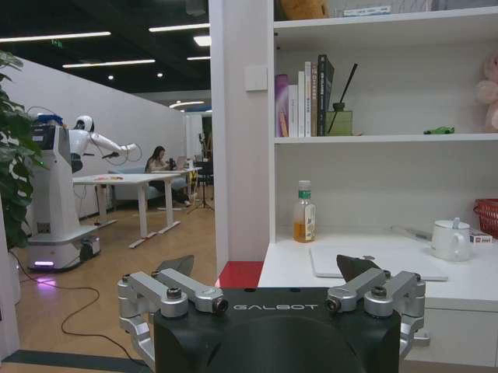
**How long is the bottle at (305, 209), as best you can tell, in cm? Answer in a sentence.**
End to end, the bottle at (305, 209) spans about 20.5 cm.

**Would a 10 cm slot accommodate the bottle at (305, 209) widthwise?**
Yes.

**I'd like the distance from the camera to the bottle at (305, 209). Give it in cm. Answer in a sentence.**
In this image, the depth of the bottle at (305, 209) is roughly 99.2 cm.

